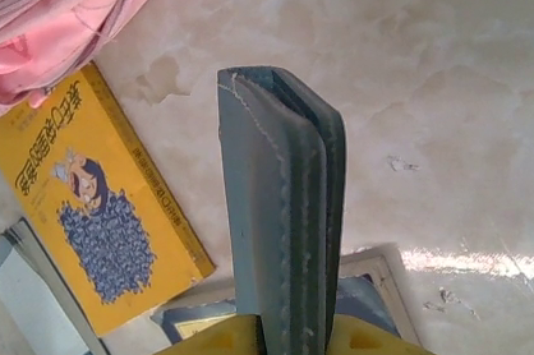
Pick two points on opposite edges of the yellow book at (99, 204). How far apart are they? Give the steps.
True size ≈ 16.8 cm
Edges: (41, 106), (158, 304)
Size in the image = √((158 - 41)² + (304 - 106)²) = 230 px
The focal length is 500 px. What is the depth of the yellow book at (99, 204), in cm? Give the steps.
Depth = focal length · true size / size in the image = 500 · 16.8 / 230 = 36.5 cm
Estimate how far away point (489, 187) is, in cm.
22.8
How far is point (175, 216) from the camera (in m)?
0.331
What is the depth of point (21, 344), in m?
0.520
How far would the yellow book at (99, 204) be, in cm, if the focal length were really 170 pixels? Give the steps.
Depth = focal length · true size / size in the image = 170 · 16.8 / 230 = 12.4 cm
